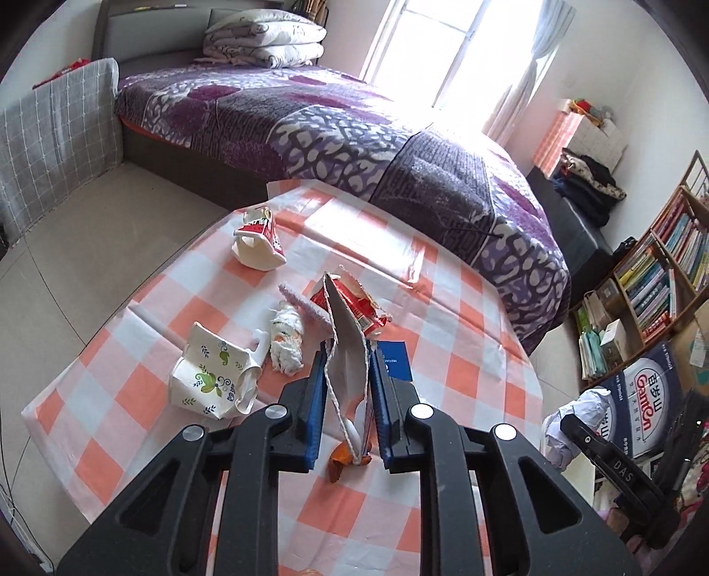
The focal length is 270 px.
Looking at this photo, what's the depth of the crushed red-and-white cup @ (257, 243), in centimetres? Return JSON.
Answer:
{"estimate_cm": 34.1}
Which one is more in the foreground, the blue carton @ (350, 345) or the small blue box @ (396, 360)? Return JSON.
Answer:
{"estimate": "blue carton"}
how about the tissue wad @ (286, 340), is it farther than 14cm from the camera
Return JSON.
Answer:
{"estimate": true}
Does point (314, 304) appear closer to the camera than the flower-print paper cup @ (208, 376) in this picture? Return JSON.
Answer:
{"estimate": false}
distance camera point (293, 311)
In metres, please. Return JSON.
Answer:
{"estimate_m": 0.311}
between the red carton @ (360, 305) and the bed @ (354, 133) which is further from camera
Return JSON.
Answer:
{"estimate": "bed"}
